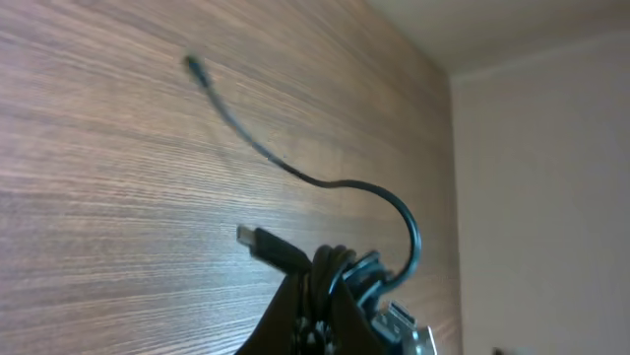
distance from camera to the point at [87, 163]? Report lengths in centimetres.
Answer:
About 25.0 cm
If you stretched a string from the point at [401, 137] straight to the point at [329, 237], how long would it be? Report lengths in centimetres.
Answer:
About 28.8 cm
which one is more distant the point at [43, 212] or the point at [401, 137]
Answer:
The point at [401, 137]
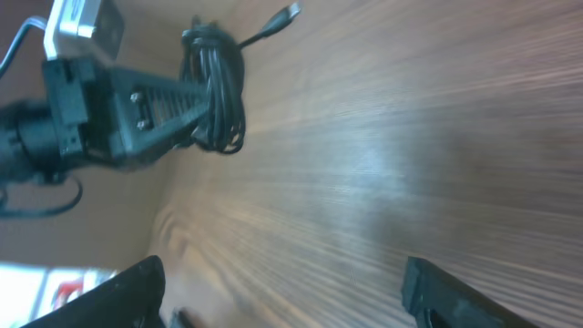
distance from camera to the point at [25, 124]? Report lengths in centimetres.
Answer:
About 18.9 cm
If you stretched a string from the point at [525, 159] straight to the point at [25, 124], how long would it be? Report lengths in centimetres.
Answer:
About 32.9 cm
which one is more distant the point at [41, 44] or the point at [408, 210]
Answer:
The point at [41, 44]
